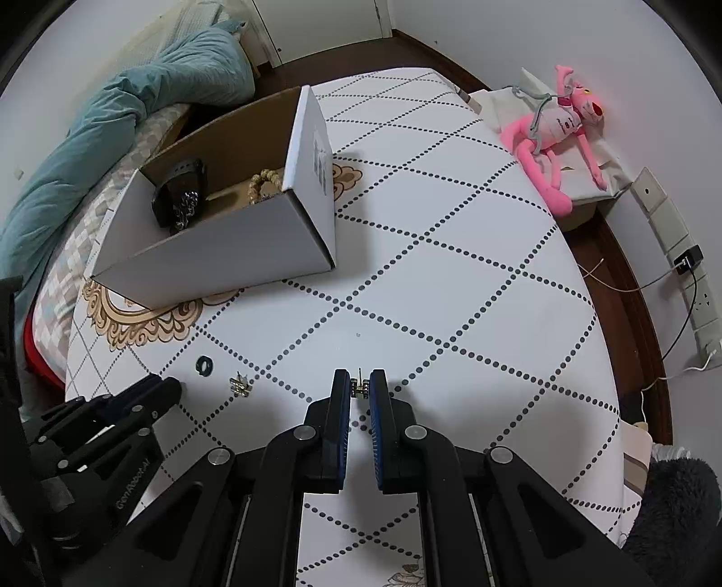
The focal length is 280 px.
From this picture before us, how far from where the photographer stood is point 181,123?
61.9 cm

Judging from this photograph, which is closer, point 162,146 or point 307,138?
point 307,138

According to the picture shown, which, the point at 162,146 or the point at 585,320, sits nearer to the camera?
the point at 585,320

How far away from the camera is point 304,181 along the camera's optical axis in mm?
119

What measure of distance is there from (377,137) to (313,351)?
186 mm

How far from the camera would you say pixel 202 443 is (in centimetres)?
14.8

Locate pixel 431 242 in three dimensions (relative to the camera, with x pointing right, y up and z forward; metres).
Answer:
(0.045, 0.040, 0.164)

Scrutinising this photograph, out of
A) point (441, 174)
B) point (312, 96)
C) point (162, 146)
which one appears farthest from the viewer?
point (162, 146)

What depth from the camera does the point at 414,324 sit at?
0.149 meters

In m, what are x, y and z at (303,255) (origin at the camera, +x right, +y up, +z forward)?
(-0.031, 0.029, 0.151)

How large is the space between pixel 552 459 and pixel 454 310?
10.3cm

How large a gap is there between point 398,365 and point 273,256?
9.0cm

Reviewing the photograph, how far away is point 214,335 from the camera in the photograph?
0.173 metres

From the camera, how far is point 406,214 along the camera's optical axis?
0.573 ft

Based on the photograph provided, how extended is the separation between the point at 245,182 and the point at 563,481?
32.4 cm

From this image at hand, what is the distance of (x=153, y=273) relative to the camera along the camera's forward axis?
0.146 meters

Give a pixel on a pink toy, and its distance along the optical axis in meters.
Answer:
[553,131], 0.421 meters

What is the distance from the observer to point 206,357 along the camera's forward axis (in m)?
0.167
